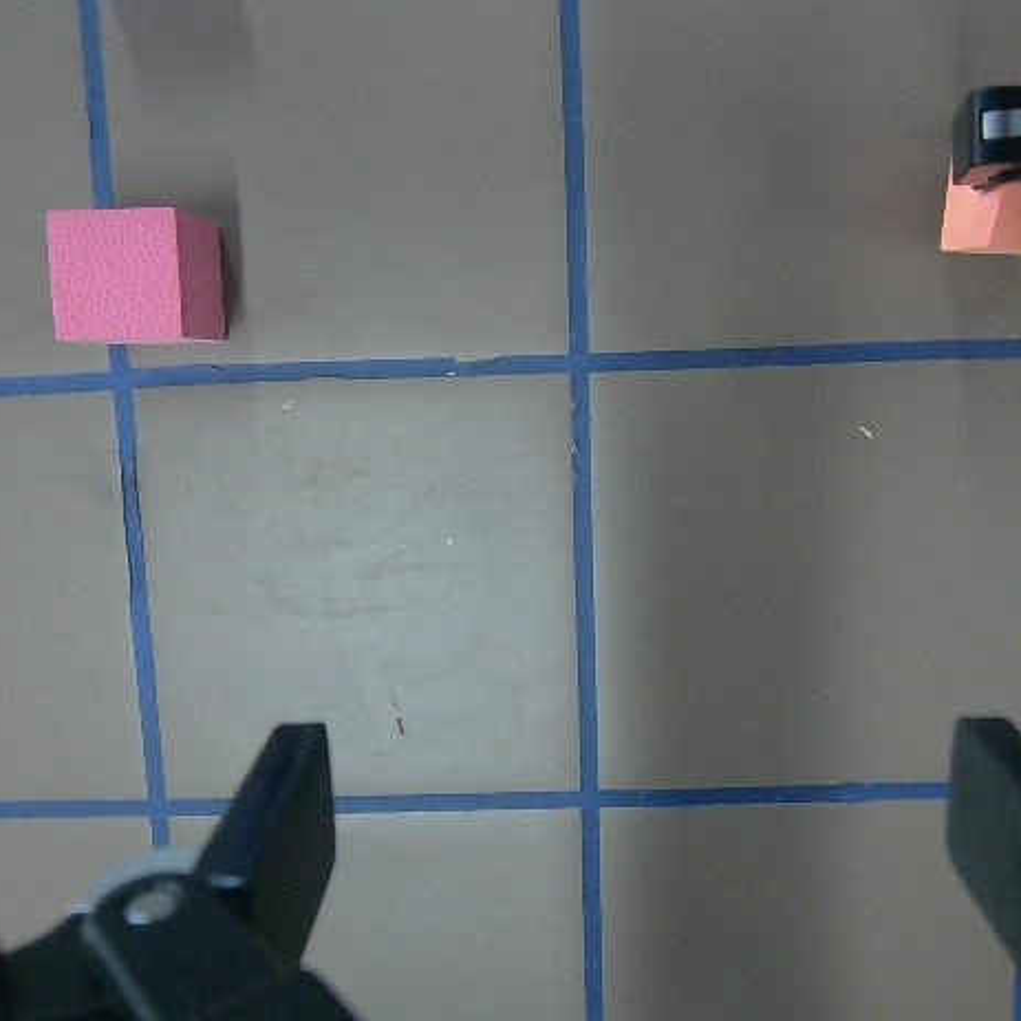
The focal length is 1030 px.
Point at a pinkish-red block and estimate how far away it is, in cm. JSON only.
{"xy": [137, 272], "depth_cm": 46.9}
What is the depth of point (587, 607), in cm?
54.9
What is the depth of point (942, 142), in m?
0.512
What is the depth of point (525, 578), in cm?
54.8
